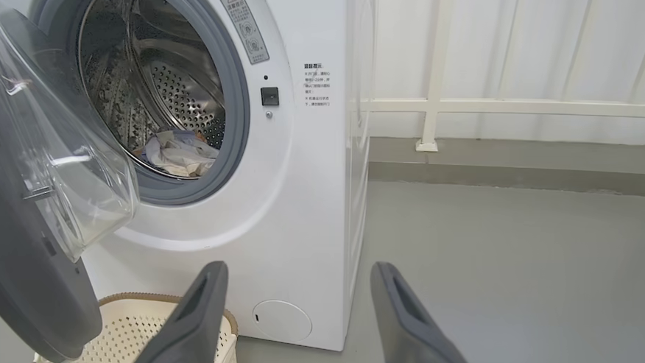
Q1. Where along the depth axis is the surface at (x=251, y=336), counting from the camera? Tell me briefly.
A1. About 624 millimetres.

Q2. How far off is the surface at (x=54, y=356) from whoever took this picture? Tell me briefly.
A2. I'd estimate 236 millimetres.

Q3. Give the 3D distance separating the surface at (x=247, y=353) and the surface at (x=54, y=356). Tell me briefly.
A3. 420 millimetres

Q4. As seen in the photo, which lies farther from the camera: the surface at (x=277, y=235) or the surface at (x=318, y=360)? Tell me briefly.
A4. the surface at (x=318, y=360)

